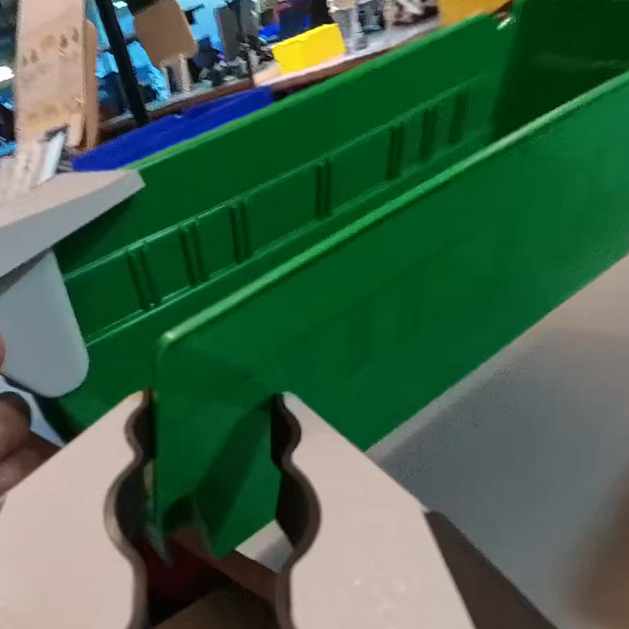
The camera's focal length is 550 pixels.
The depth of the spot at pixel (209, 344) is 4.9 inches.
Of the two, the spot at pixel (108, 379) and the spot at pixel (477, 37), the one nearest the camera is the spot at pixel (108, 379).
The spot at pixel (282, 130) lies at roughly 9.5 inches from the camera.
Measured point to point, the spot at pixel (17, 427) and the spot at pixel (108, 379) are 1.6 inches apart.
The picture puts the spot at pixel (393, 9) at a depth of 86.2 inches.
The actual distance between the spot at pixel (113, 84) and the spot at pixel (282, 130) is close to 203.9 inches.
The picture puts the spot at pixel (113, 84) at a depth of 189.7 inches.
